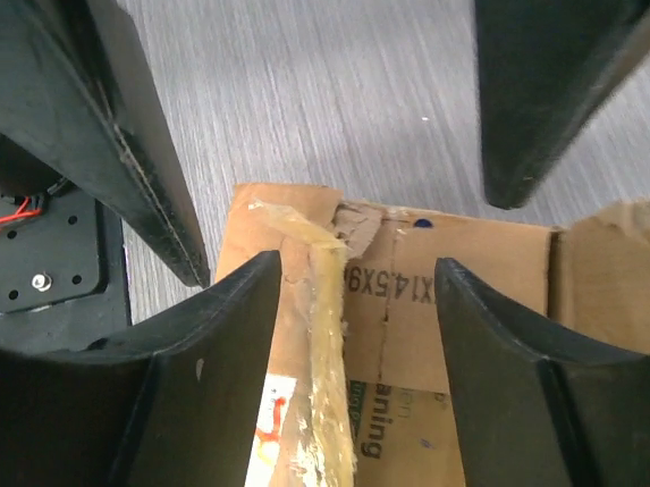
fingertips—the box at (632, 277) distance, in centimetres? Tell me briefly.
Distance from the fingertips to the box at (632, 277): 9.3 cm.
